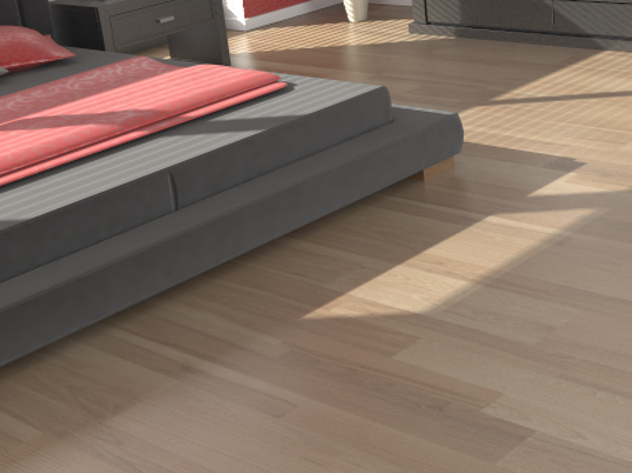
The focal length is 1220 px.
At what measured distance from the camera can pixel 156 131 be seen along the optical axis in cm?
374

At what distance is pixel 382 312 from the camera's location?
3.08m

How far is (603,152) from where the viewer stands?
159 inches

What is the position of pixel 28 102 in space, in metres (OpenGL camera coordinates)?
(-0.96, 0.45, -4.14)

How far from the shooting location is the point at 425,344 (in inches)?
114

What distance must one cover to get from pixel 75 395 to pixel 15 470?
31 centimetres

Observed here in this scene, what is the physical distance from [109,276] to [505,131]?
1.82m

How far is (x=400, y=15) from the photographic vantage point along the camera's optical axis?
660 cm

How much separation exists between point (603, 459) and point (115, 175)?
1612mm

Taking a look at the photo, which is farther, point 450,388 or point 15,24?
point 15,24

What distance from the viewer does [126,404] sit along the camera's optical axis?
2786mm

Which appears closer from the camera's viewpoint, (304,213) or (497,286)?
(497,286)

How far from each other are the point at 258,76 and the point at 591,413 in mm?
1969

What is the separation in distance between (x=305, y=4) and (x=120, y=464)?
15.6ft

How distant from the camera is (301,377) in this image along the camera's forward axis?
280cm

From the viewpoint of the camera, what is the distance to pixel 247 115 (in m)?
3.80

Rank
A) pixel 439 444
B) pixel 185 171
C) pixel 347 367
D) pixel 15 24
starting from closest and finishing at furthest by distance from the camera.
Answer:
pixel 439 444, pixel 347 367, pixel 185 171, pixel 15 24

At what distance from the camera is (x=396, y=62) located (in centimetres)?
558

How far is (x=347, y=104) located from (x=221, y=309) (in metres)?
0.94

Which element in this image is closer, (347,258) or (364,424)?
(364,424)

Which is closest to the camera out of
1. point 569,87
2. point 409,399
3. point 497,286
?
point 409,399

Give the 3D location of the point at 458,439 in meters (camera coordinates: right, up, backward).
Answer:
(0.29, -0.41, -2.47)

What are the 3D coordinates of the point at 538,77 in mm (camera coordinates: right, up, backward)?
(932, 663, -5048)
